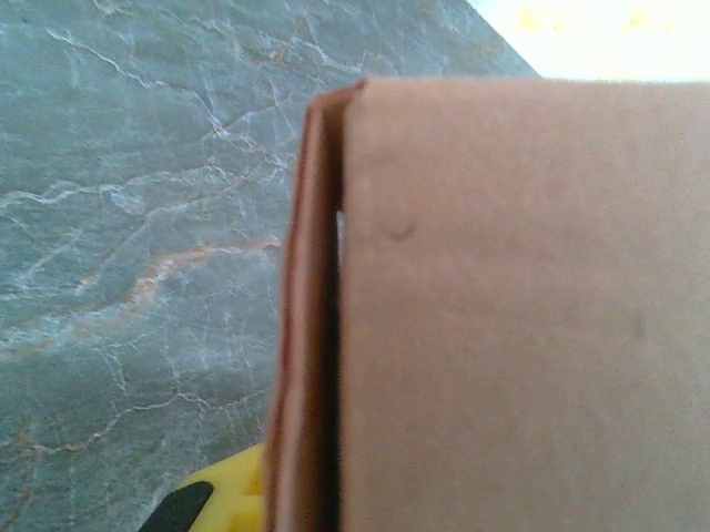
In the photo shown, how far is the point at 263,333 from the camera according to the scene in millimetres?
159

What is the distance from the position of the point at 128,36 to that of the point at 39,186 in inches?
2.56

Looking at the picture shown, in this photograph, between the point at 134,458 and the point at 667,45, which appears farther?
the point at 667,45

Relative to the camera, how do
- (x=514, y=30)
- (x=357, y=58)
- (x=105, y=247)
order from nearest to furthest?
(x=105, y=247) < (x=357, y=58) < (x=514, y=30)

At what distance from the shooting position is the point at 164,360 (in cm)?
13.4

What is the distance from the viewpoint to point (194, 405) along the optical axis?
13.7 centimetres

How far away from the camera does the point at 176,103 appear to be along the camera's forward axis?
157 millimetres

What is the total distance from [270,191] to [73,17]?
0.08m

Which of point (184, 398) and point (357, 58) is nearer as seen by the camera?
point (184, 398)

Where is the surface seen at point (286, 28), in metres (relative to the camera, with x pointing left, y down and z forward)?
(0.030, -0.112, 0.204)

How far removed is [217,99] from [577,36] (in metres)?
0.35

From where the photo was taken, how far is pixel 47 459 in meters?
0.11

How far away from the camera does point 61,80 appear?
0.13 metres

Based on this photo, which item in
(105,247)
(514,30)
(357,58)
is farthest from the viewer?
(514,30)

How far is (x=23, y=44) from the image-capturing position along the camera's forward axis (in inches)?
5.07

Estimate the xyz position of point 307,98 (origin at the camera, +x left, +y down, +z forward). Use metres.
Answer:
(0.019, -0.079, 0.202)

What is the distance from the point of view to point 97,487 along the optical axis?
0.12 m

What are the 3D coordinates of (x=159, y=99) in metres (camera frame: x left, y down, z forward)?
(0.067, -0.059, 0.153)

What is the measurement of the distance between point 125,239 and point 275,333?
0.06 m

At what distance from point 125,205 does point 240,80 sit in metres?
0.07

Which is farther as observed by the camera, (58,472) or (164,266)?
(164,266)

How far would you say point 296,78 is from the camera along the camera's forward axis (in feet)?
0.66

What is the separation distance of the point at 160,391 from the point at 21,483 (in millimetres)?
38
